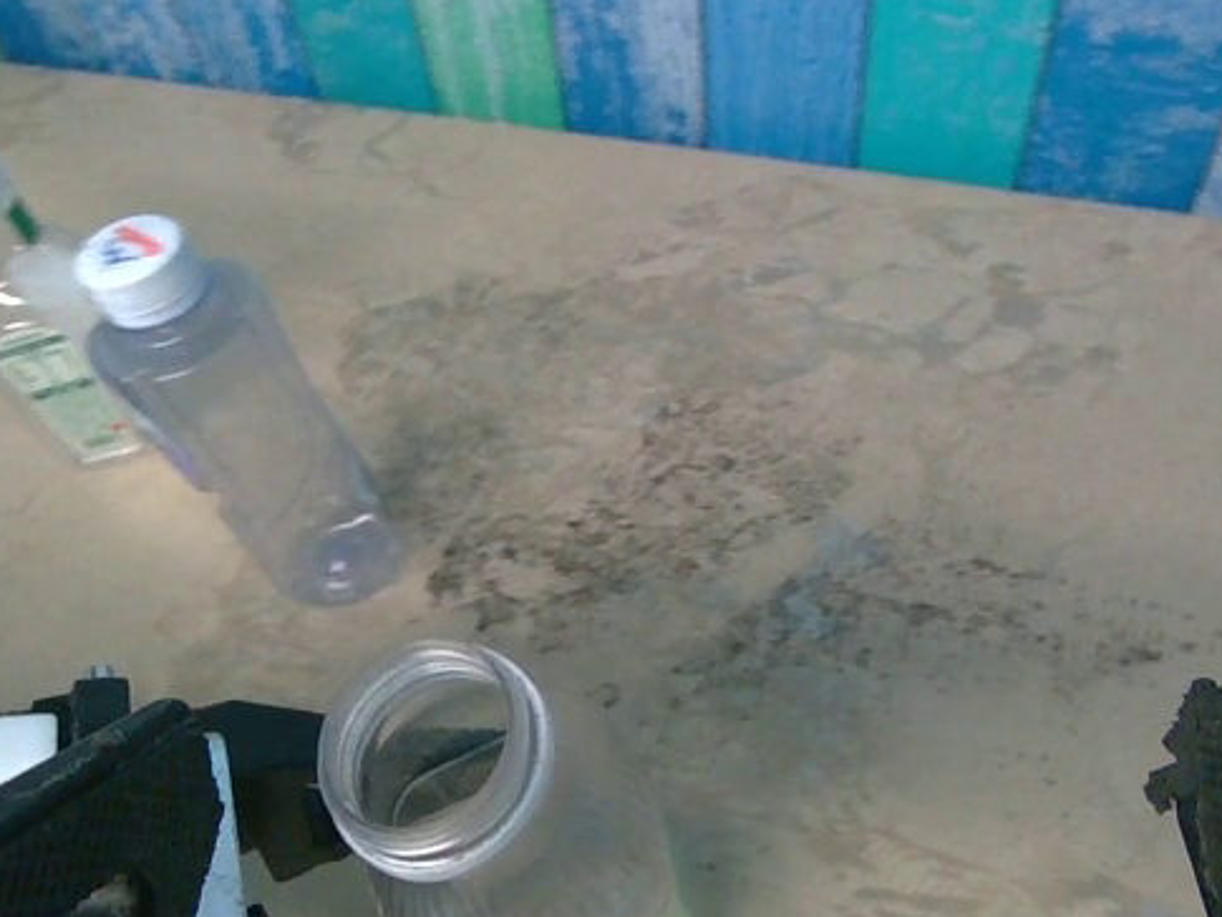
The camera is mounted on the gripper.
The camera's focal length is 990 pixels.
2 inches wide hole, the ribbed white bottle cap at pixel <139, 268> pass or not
Yes.

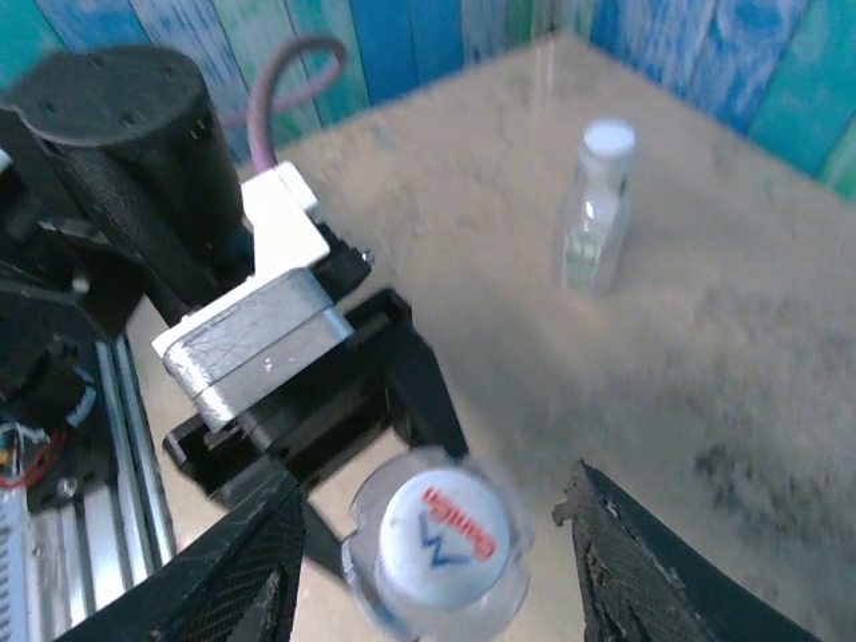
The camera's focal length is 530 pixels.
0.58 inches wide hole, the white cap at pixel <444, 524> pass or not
No.

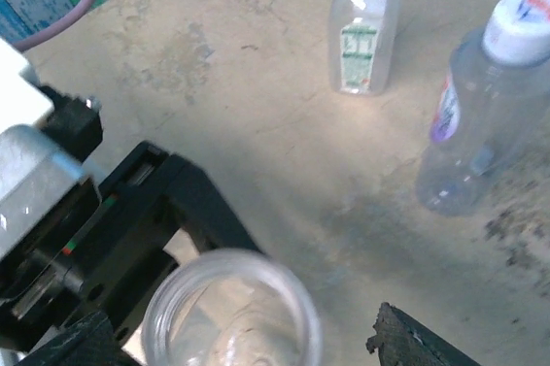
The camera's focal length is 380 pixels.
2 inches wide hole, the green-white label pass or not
Yes.

